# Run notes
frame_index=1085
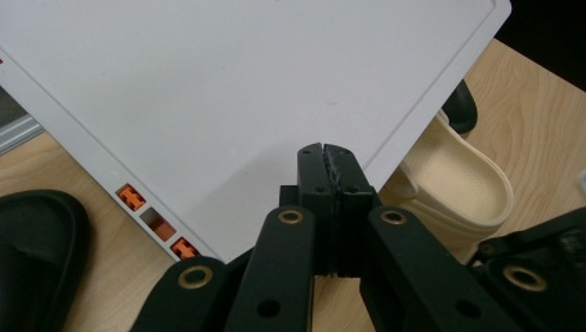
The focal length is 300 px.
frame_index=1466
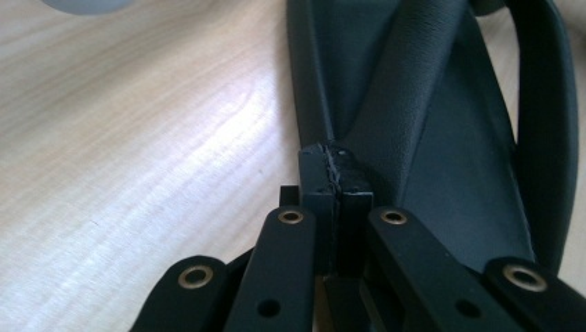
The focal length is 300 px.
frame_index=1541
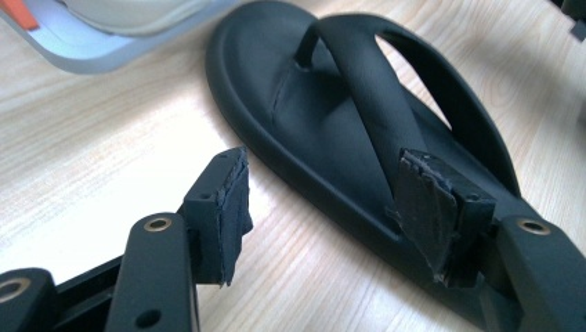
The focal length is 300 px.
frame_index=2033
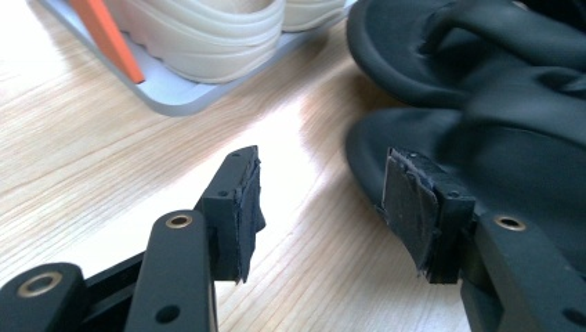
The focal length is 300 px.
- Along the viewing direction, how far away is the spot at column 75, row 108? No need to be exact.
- around 0.18 metres
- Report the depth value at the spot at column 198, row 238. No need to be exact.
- around 0.07 metres
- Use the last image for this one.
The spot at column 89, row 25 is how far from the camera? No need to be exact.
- around 0.18 metres
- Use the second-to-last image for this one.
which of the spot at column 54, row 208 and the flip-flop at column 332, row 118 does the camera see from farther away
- the flip-flop at column 332, row 118
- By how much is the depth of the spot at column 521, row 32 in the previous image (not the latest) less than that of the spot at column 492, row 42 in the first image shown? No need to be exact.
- 0.11 metres
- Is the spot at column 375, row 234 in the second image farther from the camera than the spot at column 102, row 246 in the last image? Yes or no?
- no
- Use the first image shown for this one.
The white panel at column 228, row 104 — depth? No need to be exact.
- around 0.12 metres
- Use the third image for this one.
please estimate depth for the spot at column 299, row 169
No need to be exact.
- around 0.16 metres
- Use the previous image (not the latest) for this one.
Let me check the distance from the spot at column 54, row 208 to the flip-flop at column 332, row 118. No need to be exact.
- around 0.15 metres
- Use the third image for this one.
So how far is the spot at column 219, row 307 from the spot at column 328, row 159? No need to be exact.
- around 0.09 metres
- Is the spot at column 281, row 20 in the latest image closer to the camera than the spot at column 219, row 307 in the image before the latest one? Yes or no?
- no
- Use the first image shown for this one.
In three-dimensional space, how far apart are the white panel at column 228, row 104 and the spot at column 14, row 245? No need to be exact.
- around 0.22 metres
